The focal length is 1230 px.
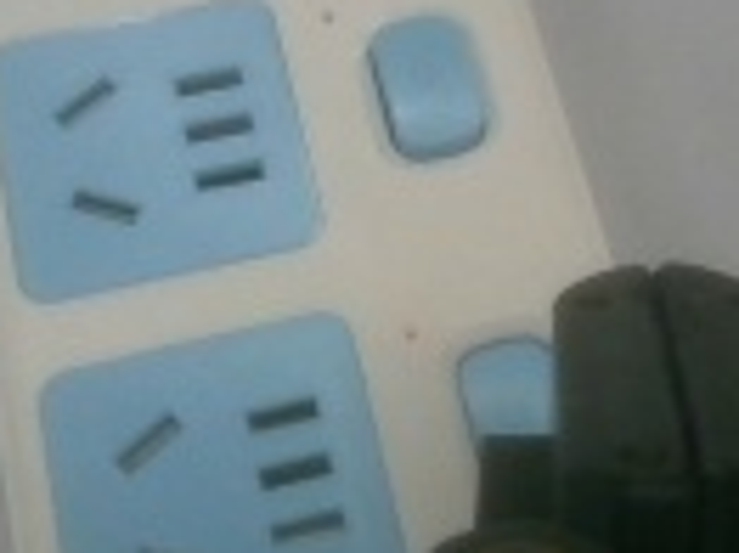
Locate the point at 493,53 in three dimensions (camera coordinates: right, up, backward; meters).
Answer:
(0.016, 0.028, -0.152)

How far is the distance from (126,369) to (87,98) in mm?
34

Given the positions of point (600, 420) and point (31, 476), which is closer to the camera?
point (600, 420)

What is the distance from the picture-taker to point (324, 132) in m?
0.149

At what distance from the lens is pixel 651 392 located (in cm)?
9.0

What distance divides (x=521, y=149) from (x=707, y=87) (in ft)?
0.166

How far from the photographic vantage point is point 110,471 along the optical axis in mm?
135

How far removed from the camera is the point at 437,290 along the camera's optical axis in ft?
0.464

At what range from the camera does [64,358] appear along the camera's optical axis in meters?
0.140

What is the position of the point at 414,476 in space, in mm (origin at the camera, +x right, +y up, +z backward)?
(5, -22, -134)

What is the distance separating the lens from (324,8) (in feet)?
0.508

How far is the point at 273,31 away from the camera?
0.153m

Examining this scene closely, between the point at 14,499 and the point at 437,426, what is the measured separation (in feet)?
0.148

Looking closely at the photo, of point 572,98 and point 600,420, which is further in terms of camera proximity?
point 572,98

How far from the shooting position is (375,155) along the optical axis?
0.148 m

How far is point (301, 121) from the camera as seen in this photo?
0.490 ft

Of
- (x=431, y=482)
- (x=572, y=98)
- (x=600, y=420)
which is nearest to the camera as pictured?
(x=600, y=420)

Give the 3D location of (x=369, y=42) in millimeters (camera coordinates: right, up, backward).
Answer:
(1, 29, -152)

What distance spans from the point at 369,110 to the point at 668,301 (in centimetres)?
5.4

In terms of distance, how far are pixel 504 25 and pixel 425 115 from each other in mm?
17

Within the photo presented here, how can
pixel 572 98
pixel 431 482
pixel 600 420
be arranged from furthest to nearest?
pixel 572 98 > pixel 431 482 > pixel 600 420
